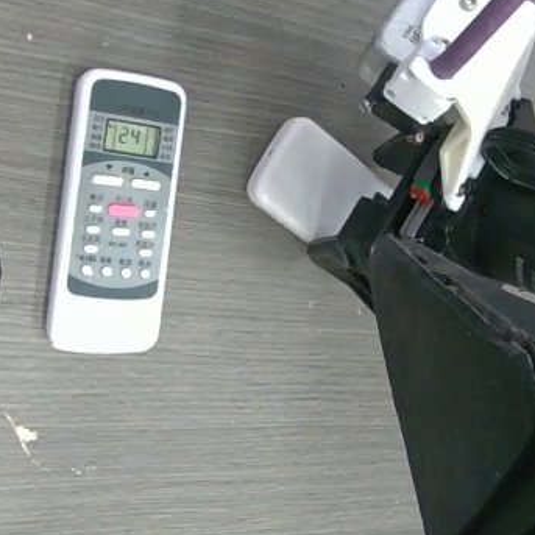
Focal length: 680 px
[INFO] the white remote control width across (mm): 52
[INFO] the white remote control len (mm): 133
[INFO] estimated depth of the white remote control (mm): 320
